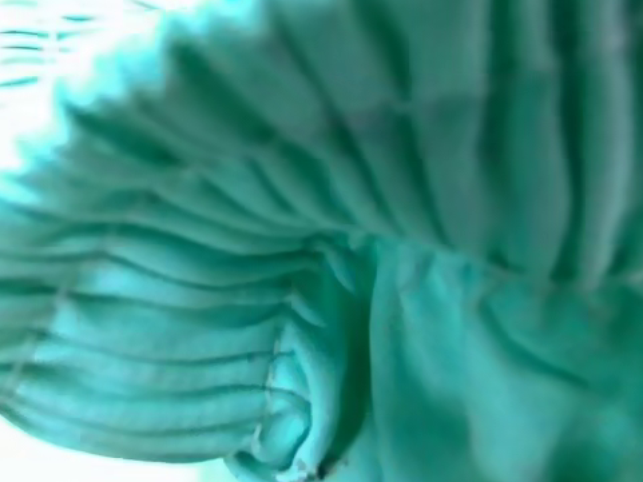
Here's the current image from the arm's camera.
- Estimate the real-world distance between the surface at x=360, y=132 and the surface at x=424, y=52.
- Approximately 1.2 cm.
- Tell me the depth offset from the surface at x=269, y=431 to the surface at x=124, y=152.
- About -2.1 cm.
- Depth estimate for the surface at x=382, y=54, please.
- Somewhere near 6.0 cm.
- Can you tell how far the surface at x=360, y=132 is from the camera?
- Depth: 6.3 cm.
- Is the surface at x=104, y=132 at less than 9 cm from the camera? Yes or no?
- yes
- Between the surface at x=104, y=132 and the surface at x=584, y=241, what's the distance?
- It's about 5.6 cm.
